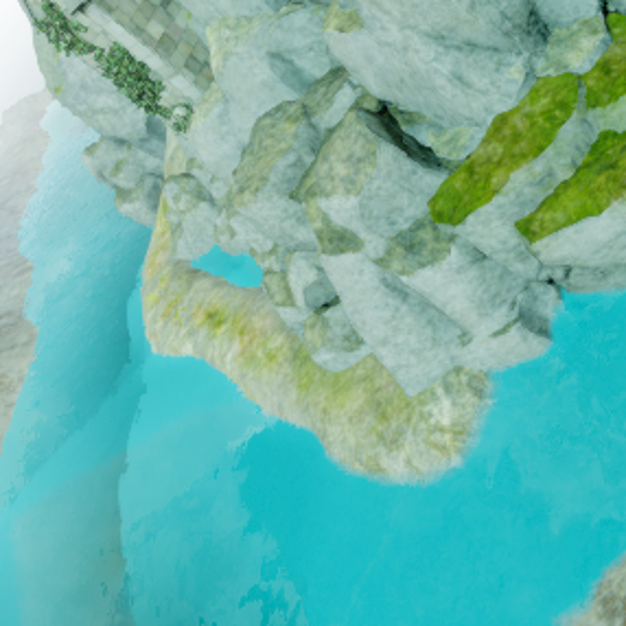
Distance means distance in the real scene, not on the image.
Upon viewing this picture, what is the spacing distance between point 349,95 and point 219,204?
38.5 feet

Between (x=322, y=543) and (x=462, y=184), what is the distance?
8849mm

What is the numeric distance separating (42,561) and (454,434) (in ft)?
82.4

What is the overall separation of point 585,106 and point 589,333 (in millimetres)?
4497

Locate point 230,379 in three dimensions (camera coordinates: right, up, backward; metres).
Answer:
(-2.48, -2.16, -22.50)

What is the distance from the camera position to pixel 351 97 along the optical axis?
15.9 m

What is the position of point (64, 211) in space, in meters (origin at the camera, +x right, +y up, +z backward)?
(-19.94, 8.18, -60.11)

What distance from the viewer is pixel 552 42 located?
41.0 feet

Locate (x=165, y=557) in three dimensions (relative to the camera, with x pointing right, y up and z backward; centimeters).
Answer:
(-480, -818, -2367)

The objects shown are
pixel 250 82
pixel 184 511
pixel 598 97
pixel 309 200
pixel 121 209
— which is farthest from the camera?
pixel 121 209

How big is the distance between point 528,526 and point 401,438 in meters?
3.47

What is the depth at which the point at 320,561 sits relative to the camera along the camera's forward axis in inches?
628

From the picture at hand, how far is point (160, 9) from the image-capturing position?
19.2 m

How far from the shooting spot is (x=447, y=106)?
13096mm

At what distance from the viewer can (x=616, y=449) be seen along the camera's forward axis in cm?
1199

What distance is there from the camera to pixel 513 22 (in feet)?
39.5

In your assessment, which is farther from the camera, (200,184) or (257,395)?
(200,184)

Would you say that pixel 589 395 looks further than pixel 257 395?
No

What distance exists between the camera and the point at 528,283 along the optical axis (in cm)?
1355

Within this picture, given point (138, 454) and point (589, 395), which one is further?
point (138, 454)

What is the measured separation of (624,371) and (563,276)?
2.12 m

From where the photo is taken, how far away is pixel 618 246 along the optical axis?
459 inches

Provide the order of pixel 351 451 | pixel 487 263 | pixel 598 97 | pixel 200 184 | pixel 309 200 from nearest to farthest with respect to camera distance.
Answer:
pixel 598 97 < pixel 487 263 < pixel 309 200 < pixel 351 451 < pixel 200 184
